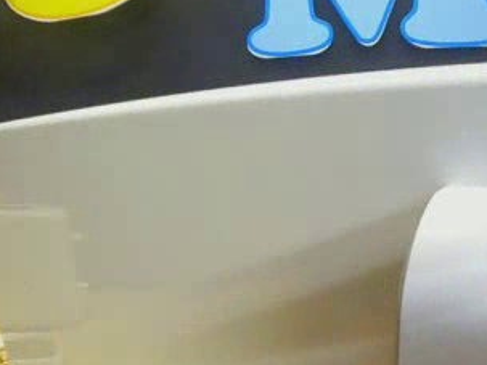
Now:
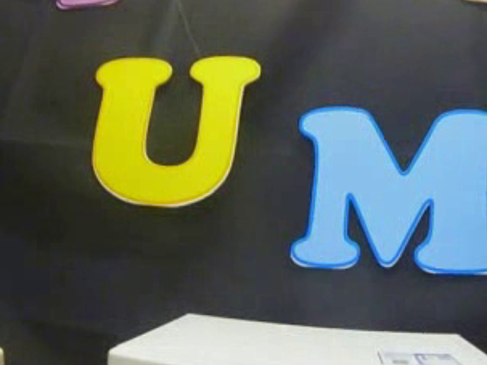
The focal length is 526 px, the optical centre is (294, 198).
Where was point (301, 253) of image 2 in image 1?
[260, 42]
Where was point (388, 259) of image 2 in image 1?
[369, 36]
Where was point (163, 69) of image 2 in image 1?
out of view
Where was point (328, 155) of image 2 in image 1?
out of view
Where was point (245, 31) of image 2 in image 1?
out of view
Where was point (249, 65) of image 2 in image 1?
out of view
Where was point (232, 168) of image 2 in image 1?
out of view
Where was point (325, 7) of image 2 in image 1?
out of view
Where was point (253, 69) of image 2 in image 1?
out of view
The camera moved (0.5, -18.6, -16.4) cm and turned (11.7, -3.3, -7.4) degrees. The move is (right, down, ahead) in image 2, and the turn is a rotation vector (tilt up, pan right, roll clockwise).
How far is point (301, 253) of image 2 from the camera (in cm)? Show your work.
In image 1: (260, 42)
Lens distortion: too large to triangulate
Estimated depth ≈ 82.7 cm
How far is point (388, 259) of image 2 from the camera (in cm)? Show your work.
In image 1: (369, 36)
Lens distortion: too large to triangulate
Estimated depth ≈ 80.4 cm
